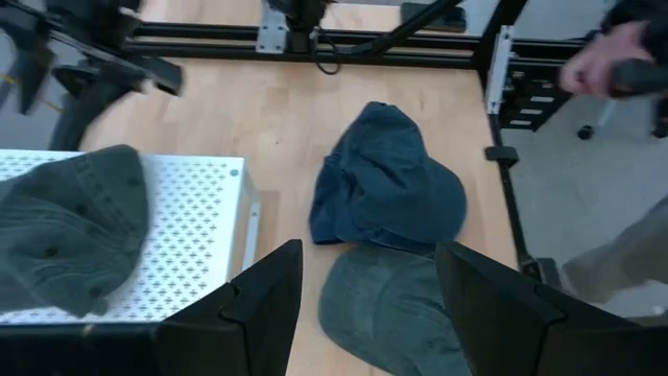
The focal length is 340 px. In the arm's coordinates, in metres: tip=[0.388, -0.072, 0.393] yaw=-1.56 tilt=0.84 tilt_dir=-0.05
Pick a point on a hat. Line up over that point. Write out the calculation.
Hat: pixel (73, 204)
Where the gripper would land: (326, 343)
Gap right in the picture ≈ -0.267 m
Gap up in the picture ≈ 0.115 m
Picture right, in the arm's axes = (cos(yaw), sin(yaw)) = (cos(-1.56), sin(-1.56)) = (0.011, -1.000)
Picture up, in the arm's axes = (-sin(yaw), cos(yaw)) = (1.000, 0.011)
Move = gap right × picture right + gap up × picture up = -0.267 × (0.011, -1.000) + 0.115 × (1.000, 0.011) = (0.112, 0.268) m
Target = tip + move = (0.388, -0.072) + (0.112, 0.268) = (0.500, 0.196) m
Distance to move = √(0.112² + 0.268²) = 0.290 m
Lined up before the move (within 0.02 m)? 0.290 ≥ 0.02, so no
